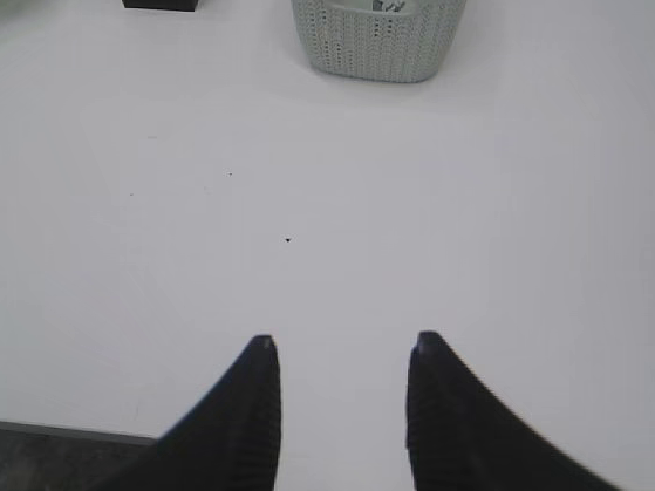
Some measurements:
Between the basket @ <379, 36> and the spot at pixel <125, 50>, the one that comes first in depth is the basket @ <379, 36>.
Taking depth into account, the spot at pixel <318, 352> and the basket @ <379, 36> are 10.3 inches apart.
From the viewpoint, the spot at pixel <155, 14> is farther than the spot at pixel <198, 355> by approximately 8.1 inches.
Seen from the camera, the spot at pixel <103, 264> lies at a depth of 15.8 inches.
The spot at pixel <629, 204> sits 17.0 inches from the camera.
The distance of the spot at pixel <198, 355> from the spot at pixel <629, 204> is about 13.1 inches.
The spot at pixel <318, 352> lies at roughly 14.3 inches from the camera.
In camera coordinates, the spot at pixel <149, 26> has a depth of 22.0 inches.
